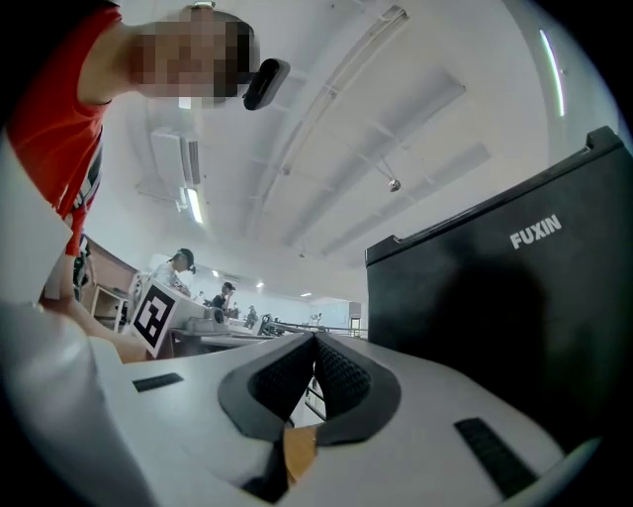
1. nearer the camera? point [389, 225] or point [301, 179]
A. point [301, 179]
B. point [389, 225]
A
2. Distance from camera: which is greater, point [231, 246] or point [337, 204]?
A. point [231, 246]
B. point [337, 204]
A
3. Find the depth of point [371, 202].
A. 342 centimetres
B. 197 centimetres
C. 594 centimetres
A
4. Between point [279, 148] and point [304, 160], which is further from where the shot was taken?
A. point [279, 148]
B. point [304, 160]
B
